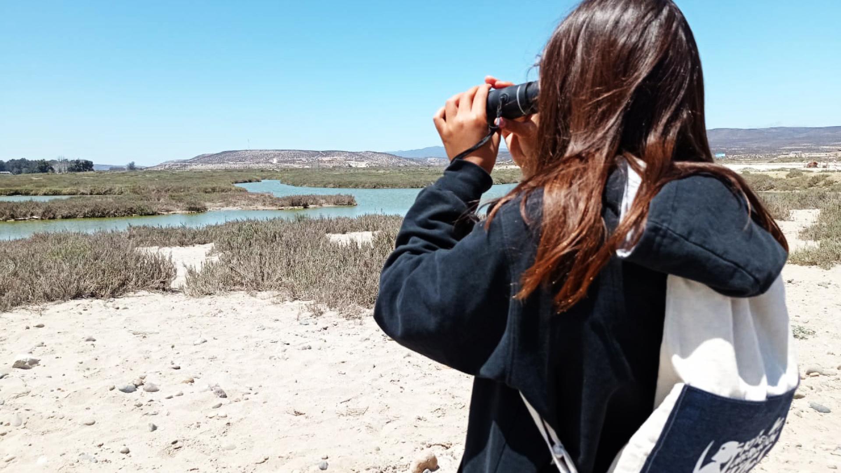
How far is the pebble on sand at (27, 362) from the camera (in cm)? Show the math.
Edges: (13, 362), (39, 362)
Actual size ≈ 21.2 cm
Size in pixels = 39 − 13 = 26 px
Focal length ≈ 530 px
Distance from the camera = focal length × actual size ÷ size in pixels = 530 × 21.2 ÷ 26 = 432.2 cm
